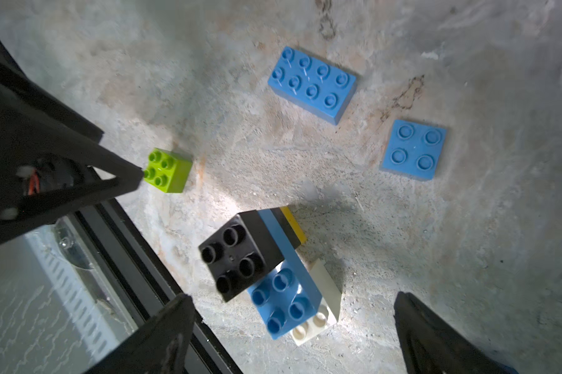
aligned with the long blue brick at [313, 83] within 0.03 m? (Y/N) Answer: N
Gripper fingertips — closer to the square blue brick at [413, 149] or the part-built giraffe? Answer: That's the part-built giraffe.
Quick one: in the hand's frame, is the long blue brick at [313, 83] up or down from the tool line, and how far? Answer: You'd move 0.080 m up.
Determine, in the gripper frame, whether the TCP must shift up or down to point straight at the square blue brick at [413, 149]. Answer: You'd move up.
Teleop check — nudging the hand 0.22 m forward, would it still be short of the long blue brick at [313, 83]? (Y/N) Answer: N
